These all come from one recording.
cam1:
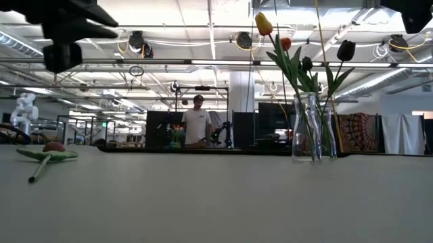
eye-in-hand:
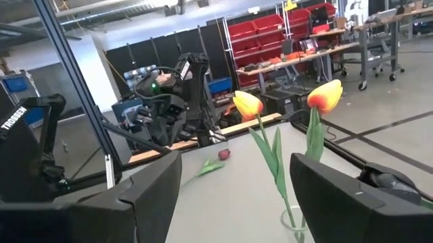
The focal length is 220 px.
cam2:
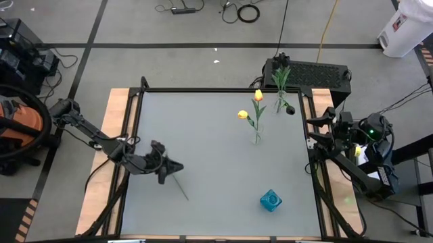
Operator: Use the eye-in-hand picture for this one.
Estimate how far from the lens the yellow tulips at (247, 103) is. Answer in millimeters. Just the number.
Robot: 320
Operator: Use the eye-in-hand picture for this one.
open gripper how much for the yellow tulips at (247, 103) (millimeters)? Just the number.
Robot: 33
